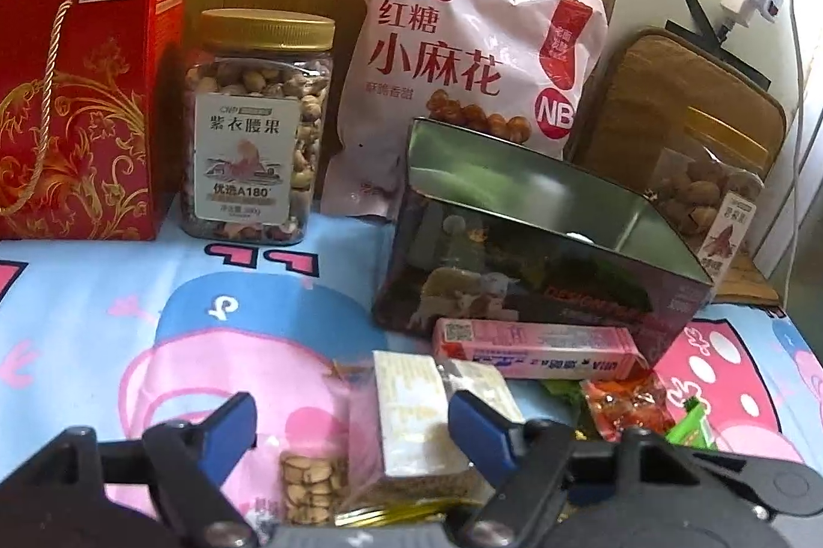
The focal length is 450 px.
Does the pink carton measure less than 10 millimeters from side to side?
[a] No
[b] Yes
a
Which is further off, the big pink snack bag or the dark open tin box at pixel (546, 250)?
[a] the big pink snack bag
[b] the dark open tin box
a
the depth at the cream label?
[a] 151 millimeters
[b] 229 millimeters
a
